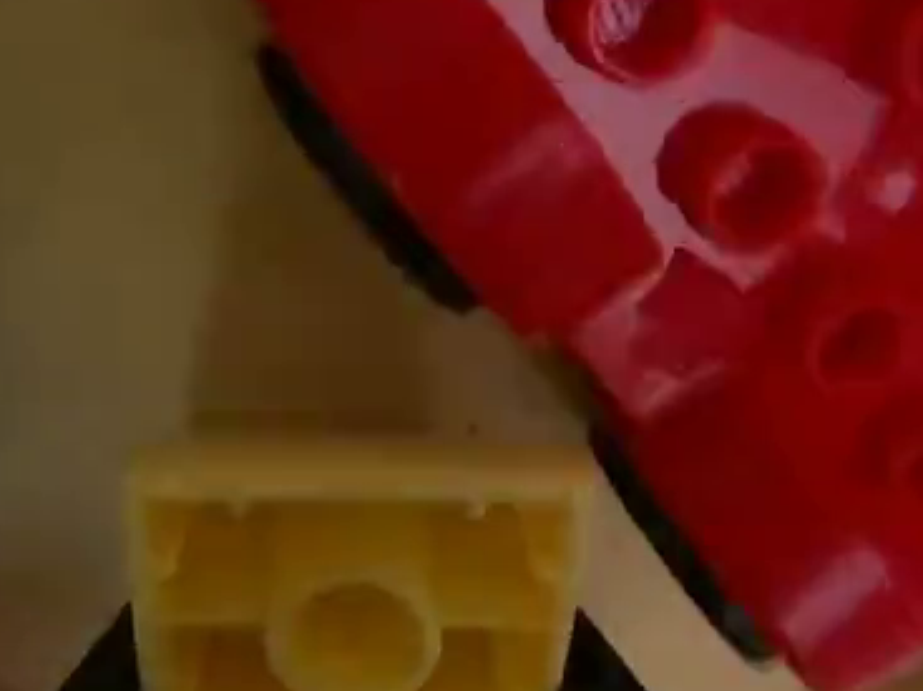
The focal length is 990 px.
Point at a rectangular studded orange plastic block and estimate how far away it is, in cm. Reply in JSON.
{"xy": [353, 604], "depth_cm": 6.9}
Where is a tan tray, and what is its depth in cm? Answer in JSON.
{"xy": [147, 272], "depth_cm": 9.6}
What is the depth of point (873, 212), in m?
0.070
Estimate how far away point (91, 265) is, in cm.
9.5
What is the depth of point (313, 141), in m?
0.071
